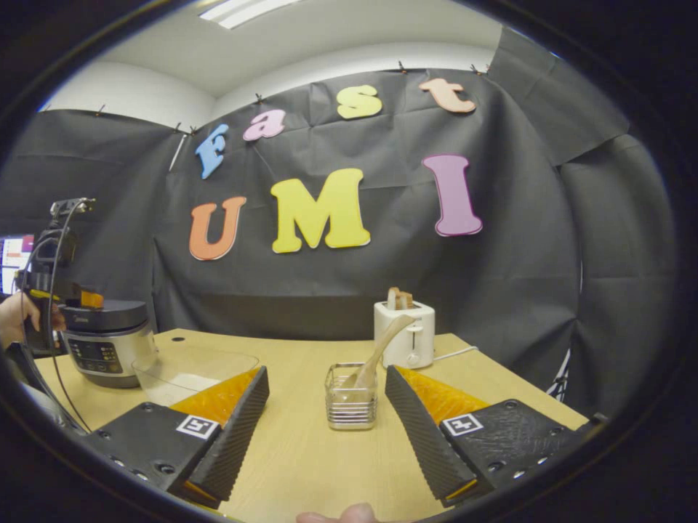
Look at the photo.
distance from camera to the point at 225,245: 91.9 centimetres
distance from camera to the point at 137,233: 91.7 centimetres
distance from camera to the point at 123,335: 28.0 centimetres
distance from camera to the point at 235,299: 86.7 centimetres
distance from camera to the point at 413,123: 76.8 centimetres
distance from camera to the point at 390,219: 76.2 centimetres
